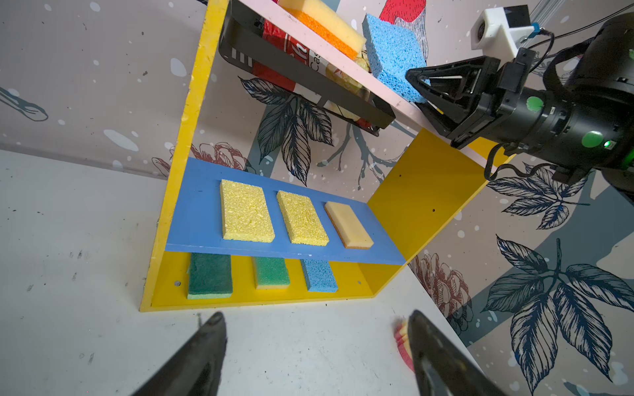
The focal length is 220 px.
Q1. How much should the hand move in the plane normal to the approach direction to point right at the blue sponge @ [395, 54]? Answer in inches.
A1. 3.7 in to the right, 4.2 in up.

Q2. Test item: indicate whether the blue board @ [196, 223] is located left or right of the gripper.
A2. Left.

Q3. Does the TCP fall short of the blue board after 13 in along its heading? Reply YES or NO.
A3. NO.

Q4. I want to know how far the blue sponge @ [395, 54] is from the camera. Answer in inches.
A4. 10.5 in.

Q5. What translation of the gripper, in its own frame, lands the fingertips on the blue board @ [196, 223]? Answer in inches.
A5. 6.6 in to the left, 3.6 in down, 8.0 in forward.

